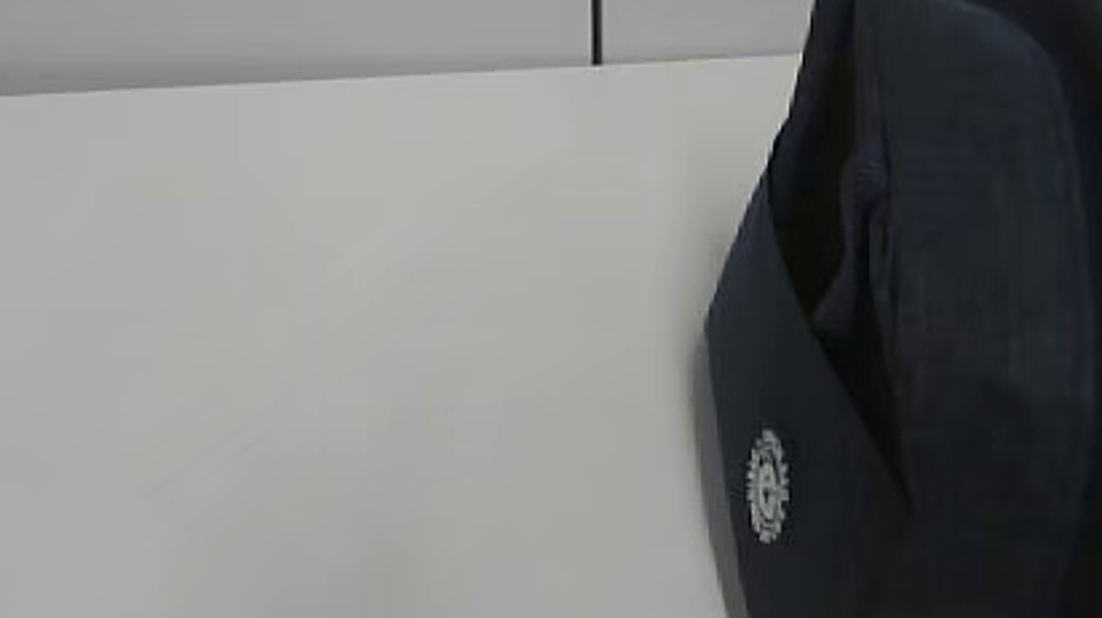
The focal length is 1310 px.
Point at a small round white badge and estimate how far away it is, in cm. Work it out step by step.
Pixel: (766, 474)
Edges: (767, 429), (767, 544)
Size in the image = 544 - 429 = 115 px
Actual size ~ 3.5 cm
Distance from the camera = focal length * actual size / size in the image = 1310 * 3.5 / 115 = 39.9 cm
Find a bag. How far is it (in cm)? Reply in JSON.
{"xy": [985, 338], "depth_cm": 32.4}
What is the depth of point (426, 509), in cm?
46.6
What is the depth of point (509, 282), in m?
0.560
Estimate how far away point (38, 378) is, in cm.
51.1
